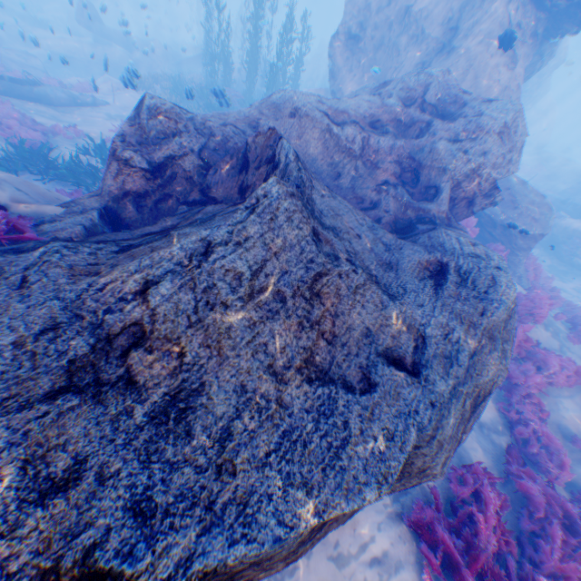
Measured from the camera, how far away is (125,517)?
1.95 metres

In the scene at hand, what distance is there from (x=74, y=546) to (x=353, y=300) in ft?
10.4

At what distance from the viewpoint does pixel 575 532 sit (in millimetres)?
5250

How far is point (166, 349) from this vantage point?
107 inches

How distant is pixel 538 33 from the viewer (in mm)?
11750

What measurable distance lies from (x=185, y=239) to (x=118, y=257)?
2.82 ft

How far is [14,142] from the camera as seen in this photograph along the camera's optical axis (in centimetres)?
1084

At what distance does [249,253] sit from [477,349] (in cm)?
328

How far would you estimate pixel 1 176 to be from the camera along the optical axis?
16.0 ft

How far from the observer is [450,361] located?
3.64 meters

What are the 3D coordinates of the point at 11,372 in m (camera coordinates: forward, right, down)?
(2.33, -2.24, 0.66)

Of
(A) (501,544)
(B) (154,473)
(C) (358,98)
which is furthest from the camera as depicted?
(C) (358,98)

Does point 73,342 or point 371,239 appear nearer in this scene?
point 73,342

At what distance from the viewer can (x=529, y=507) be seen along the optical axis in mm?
5266

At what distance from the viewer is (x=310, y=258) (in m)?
3.55

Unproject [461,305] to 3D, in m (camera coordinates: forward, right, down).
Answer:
(4.14, 2.44, 0.21)

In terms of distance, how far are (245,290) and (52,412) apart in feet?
6.17

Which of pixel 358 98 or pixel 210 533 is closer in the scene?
pixel 210 533

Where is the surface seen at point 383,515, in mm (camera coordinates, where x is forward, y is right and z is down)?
(4254, 1363, 3290)

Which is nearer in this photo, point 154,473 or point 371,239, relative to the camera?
point 154,473

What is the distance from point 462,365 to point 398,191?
5248mm

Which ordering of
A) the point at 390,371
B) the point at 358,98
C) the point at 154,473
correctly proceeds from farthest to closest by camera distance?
the point at 358,98
the point at 390,371
the point at 154,473

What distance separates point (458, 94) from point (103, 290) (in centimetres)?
1132
